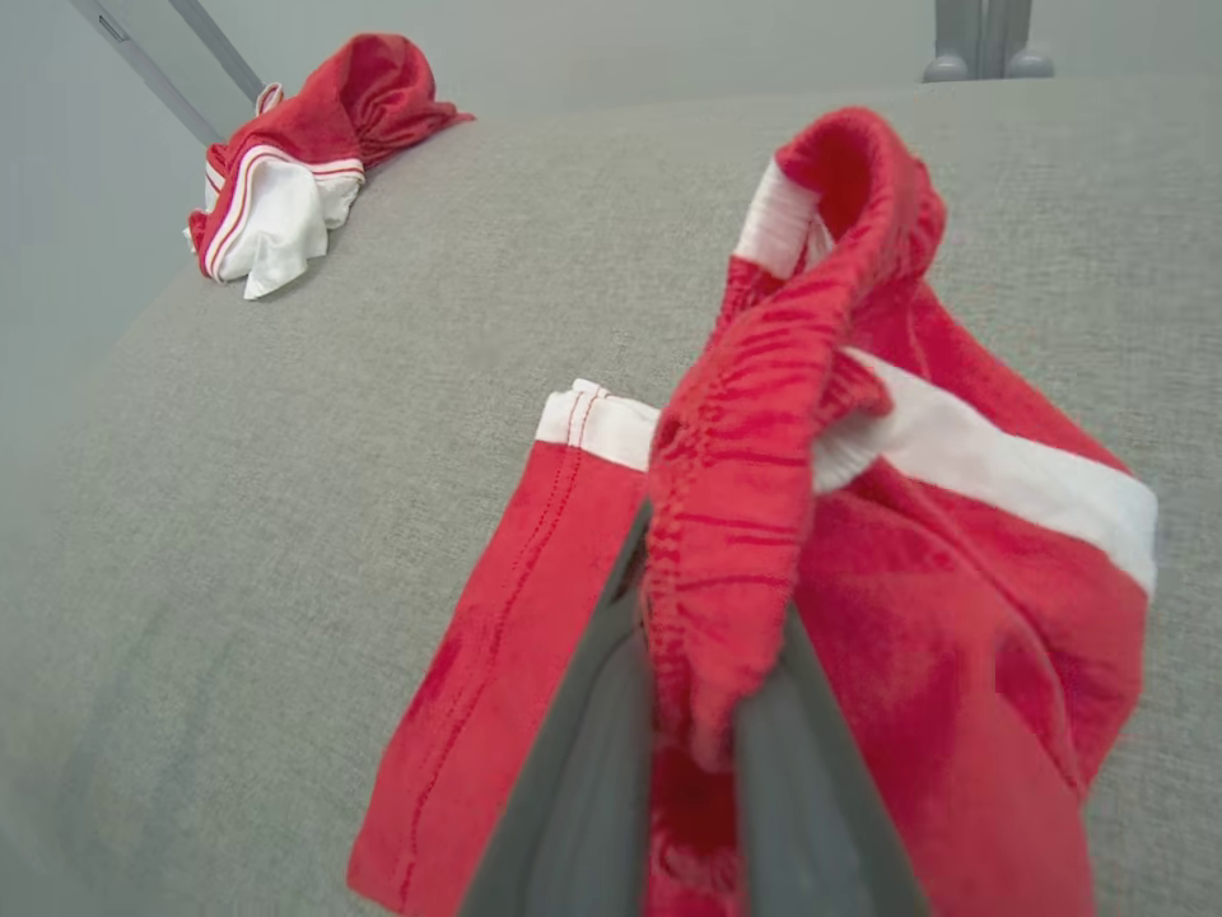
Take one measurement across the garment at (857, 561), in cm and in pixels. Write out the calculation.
Real size ≈ 17.4 cm
Edge pixels: (516, 487), (1143, 623)
Apparent size = √((1143 - 516)² + (623 - 487)²) = 642 px
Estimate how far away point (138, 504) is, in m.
0.307
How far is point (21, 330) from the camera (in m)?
0.762
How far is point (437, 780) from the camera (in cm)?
17.1
